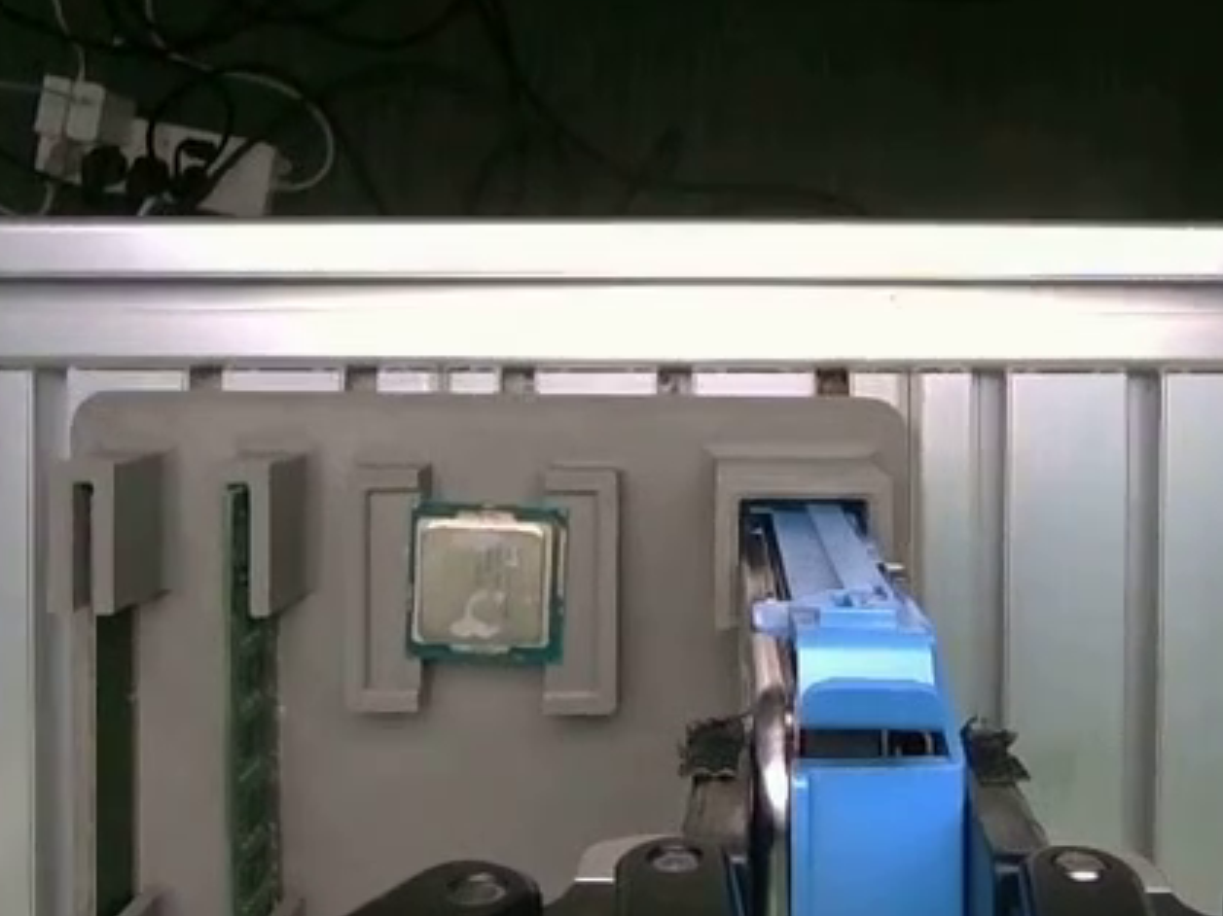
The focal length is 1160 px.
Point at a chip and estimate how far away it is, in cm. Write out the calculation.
Position in the image: (488, 581)
Edges: (411, 580), (562, 587)
Apparent size = √((562 − 411)² + (587 − 580)²) = 151 px
True size ≈ 3.6 cm
Depth = focal length × true size ÷ apparent size = 1160 × 3.6 ÷ 151 = 27.7 cm
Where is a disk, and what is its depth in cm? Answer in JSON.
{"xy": [830, 576], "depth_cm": 19.0}
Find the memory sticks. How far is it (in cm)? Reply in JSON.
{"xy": [249, 692], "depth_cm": 26.6}
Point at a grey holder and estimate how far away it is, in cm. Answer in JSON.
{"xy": [664, 441], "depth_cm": 28.3}
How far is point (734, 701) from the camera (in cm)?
28.3
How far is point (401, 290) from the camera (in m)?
0.290
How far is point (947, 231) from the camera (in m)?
0.291
